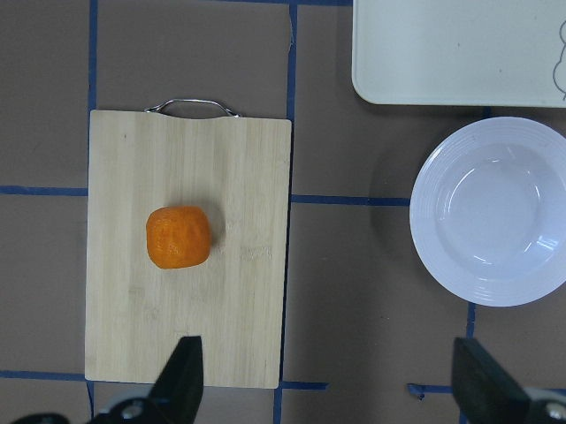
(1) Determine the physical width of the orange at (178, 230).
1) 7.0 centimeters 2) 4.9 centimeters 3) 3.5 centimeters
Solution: 1)
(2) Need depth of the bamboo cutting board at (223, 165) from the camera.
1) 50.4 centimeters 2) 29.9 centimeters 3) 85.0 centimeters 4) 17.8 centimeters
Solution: 1)
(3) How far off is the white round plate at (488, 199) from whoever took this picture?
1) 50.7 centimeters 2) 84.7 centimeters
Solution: 1)
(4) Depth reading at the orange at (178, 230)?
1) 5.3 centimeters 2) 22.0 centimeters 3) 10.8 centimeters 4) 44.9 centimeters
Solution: 4)
